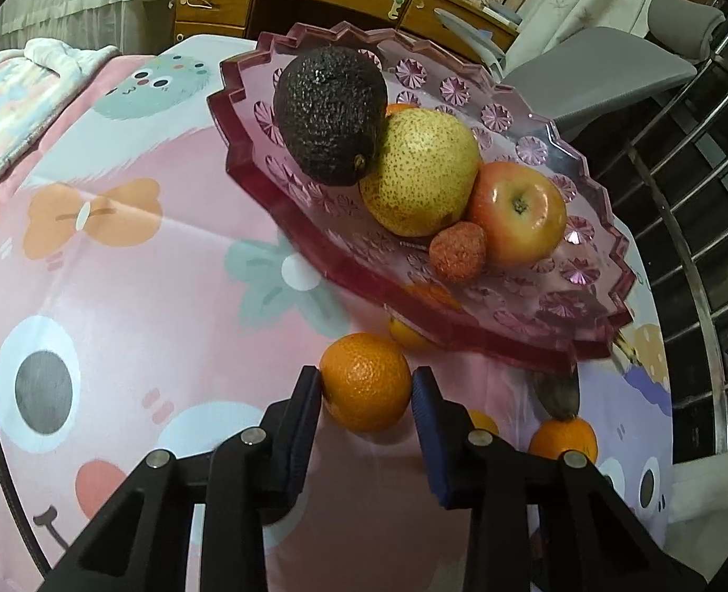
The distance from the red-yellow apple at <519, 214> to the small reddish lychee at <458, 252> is 4.9 cm.
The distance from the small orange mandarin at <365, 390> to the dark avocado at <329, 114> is 11.0 cm.
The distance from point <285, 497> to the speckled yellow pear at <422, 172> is 13.7 cm.
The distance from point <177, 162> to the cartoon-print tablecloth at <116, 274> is 8.4 cm.
